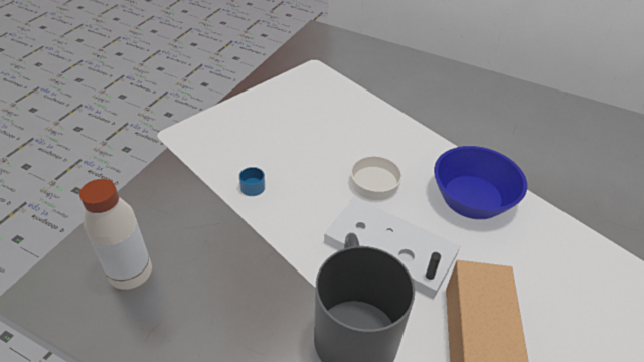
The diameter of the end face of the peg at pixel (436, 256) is 10 millimetres.
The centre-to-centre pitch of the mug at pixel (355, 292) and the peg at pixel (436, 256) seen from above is 99 millimetres.
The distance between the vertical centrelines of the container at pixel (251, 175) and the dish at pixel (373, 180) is 150 millimetres.
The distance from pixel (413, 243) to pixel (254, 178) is 211 millimetres.
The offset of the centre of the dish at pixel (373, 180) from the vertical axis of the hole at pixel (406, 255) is 124 millimetres.
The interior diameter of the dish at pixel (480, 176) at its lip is 99 millimetres.
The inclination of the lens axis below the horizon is 45 degrees.
